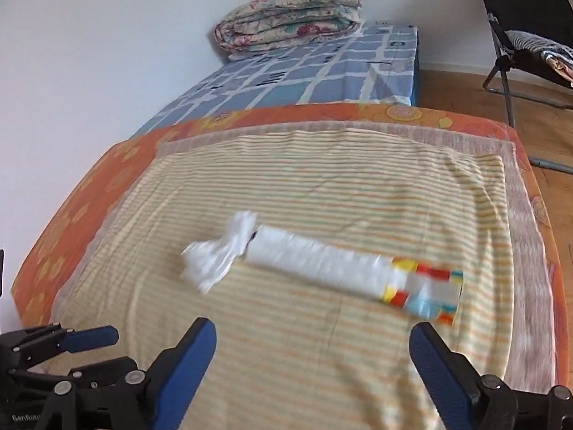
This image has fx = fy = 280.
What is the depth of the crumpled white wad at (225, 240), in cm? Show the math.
True size ~ 9.5 cm
Opposite edges: (186, 280), (254, 212)
Size in pixels = sqrt((254 - 186)**2 + (280 - 212)**2) = 96 px
Depth = focal length * true size / size in pixels = 280 * 9.5 / 96 = 27.7 cm
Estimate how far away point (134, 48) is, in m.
0.77
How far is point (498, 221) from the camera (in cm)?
24.1
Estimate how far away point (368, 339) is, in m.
0.21
